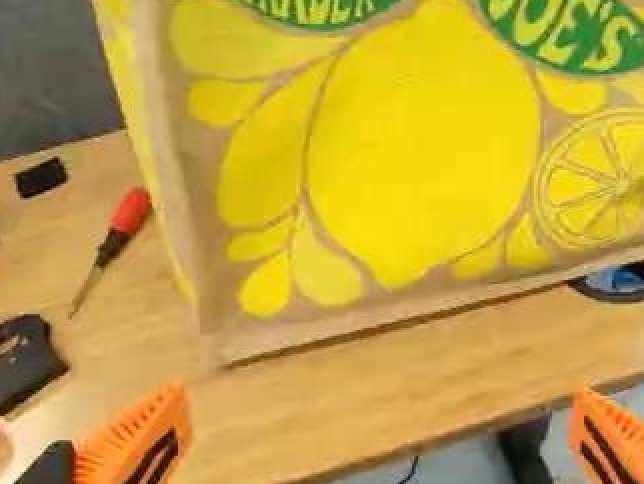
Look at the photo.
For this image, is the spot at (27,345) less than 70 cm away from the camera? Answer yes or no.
yes
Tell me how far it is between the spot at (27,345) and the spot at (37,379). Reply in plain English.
About 4.6 cm.
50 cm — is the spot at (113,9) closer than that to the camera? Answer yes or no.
yes
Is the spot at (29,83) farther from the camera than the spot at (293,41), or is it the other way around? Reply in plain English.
I'd go with the spot at (29,83).
